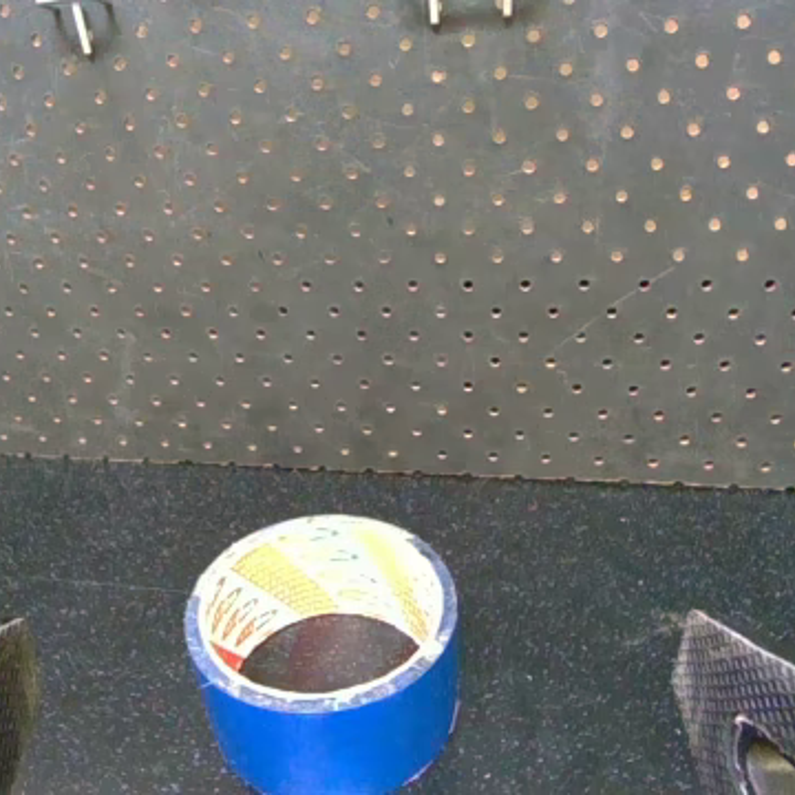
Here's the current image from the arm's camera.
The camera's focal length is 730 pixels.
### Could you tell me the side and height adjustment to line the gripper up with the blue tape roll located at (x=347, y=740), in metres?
Left: 0.004 m / down: 0.114 m.

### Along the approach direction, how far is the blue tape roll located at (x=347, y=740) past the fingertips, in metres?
0.067 m.

